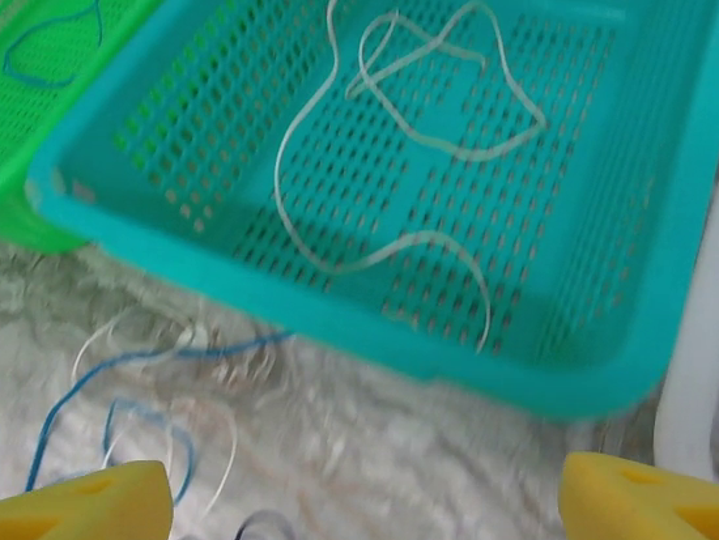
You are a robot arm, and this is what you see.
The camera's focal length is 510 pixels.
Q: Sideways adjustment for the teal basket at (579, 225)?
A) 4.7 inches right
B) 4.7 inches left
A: A
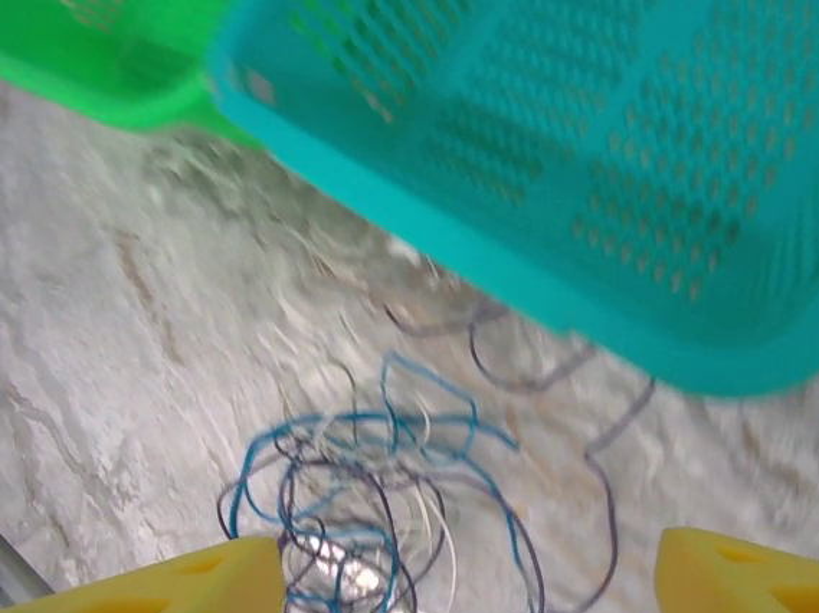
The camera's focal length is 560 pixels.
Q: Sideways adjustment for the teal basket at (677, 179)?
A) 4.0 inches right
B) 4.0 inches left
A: A
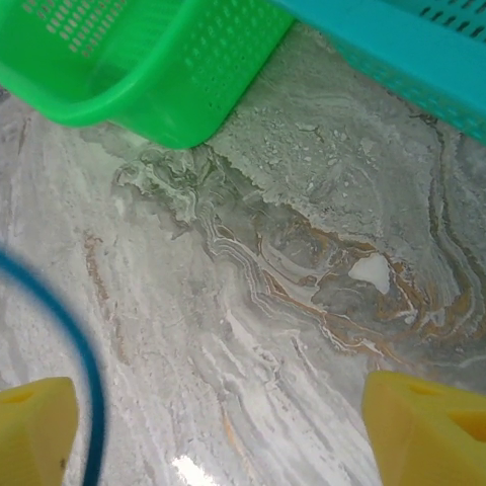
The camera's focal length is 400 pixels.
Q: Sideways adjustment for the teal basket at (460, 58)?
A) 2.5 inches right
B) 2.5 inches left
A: A
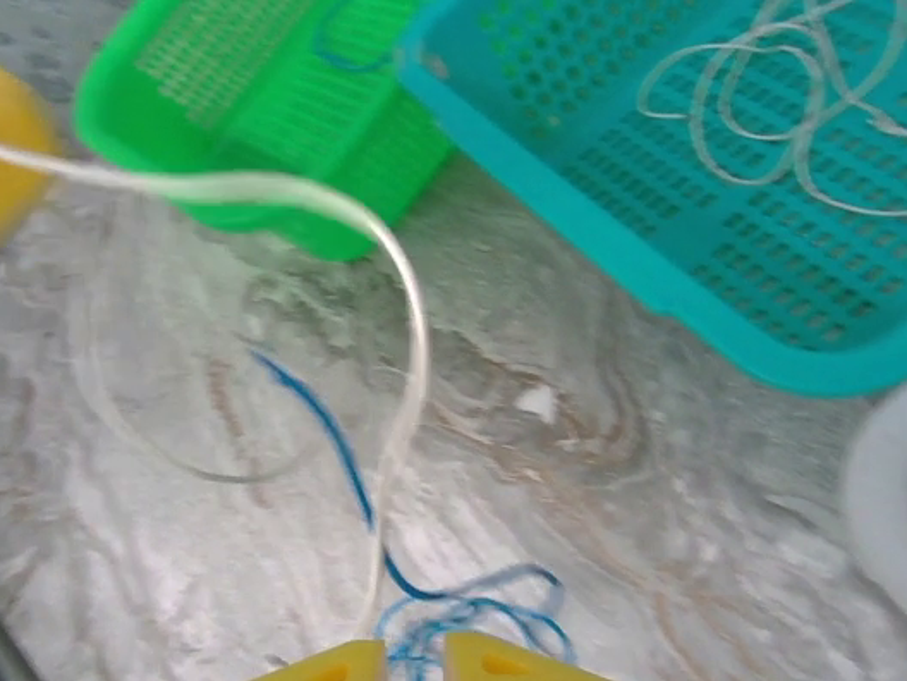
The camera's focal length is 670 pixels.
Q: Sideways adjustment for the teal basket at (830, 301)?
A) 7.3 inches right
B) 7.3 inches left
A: A
